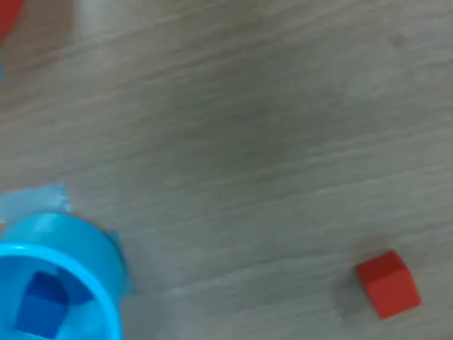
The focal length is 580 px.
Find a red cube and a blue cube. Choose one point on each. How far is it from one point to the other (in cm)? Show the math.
Red cube: at (385, 276), depth ≈ 33.4 cm
Blue cube: at (43, 308), depth ≈ 33.2 cm
Difference across the image ≈ 19.5 cm
Depth difference = 33.4 - 33.2 = 0.2 cm
Total distance = sqrt(difference across the image^2 + depth difference^2) = sqrt(19.5^2 + 0.2^2) = 19.5 cm
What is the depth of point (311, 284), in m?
0.36
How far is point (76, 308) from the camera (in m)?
0.36
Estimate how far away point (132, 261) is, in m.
0.36
